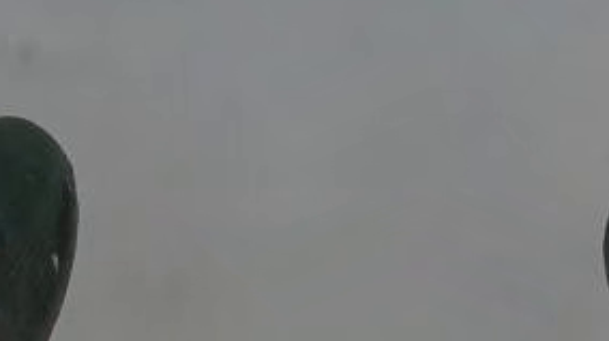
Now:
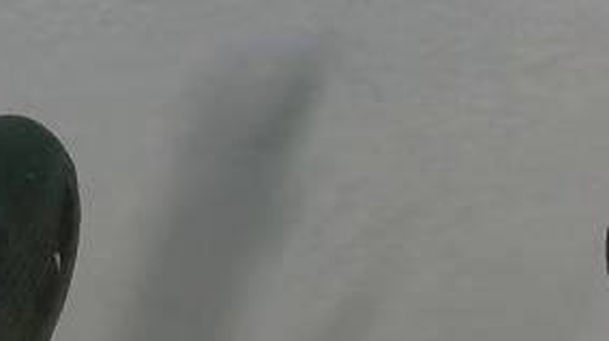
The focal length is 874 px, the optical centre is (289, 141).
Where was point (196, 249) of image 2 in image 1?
[316, 118]
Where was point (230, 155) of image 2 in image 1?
[343, 46]
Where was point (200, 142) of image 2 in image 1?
[323, 32]
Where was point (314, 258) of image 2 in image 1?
[402, 146]
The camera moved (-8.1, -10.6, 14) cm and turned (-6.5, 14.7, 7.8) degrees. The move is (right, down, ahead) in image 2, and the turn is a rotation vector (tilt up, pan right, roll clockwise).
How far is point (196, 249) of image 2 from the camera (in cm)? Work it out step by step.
In image 1: (316, 118)
Lens distortion: small
Corrected for the turn = (316, 118) rotated by (6.5, -14.7, -7.8) degrees = (77, 28)
Shift in y = 28 − 249 = -221 px
Pixels from centre = 28 − 141 = -113 px
Depth = (focal length × move down − pixels from centre × move ahead) ÷ shift = (874 × (-10.6) − (-113) × 14) ÷ (-221) = (-9264.4 − (-1582)) ÷ (-221) = -7682.4 ÷ (-221) = 34.8 cm
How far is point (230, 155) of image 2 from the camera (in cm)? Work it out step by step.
In image 1: (343, 46)
Lens distortion: small
Corrected for the turn = (343, 46) rotated by (6.5, -14.7, -7.8) degrees = (95, -50)
Shift in y = -50 − 155 = -205 px
Pixels from centre = -50 − 141 = -191 px
Depth = (focal length × move down − pixels from centre × move ahead) ÷ shift = (874 × (-10.6) − (-191) × 14) ÷ (-205) = (-9264.4 − (-2674)) ÷ (-205) = -6590.4 ÷ (-205) = 32.1 cm
